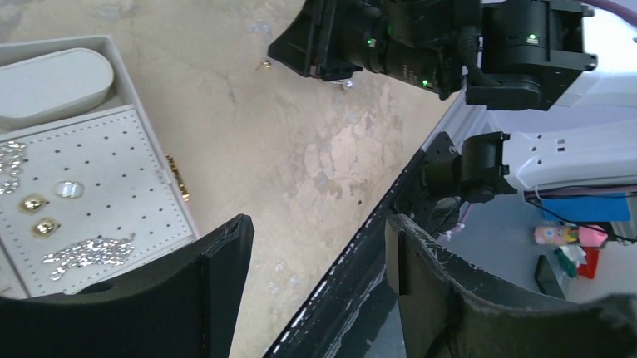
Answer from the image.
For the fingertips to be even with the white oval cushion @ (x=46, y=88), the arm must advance ten centimetres.
